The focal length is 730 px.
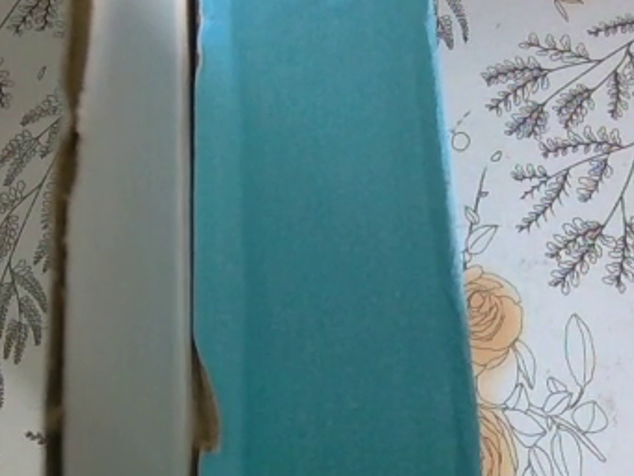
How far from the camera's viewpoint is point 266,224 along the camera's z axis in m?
0.068

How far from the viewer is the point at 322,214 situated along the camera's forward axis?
0.069 meters

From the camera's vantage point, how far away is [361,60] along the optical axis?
7.5 centimetres

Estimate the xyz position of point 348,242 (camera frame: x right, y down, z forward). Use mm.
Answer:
(3, 1, 68)

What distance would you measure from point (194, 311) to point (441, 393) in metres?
0.023

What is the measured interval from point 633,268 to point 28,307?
175 millimetres

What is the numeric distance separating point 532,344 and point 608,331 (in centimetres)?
2.3

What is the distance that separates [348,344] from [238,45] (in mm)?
33

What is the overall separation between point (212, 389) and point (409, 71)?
3.7 cm

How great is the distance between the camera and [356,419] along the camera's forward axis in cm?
6.3

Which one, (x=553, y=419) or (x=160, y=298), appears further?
(x=553, y=419)

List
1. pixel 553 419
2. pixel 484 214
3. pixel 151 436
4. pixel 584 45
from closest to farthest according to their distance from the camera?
pixel 151 436, pixel 553 419, pixel 484 214, pixel 584 45

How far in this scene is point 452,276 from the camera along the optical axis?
67 millimetres

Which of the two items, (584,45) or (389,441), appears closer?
(389,441)

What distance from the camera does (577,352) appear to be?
0.665 ft

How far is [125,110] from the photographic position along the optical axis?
0.066 m

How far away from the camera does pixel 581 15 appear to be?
0.796 ft

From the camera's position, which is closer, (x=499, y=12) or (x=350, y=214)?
(x=350, y=214)

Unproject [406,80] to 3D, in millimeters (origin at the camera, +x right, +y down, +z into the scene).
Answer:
(9, -16, 74)

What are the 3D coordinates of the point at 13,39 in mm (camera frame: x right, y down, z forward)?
(-96, -62, 233)

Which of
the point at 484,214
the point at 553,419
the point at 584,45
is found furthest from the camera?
the point at 584,45

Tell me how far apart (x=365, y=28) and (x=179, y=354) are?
0.038 meters

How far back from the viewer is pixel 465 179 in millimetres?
221
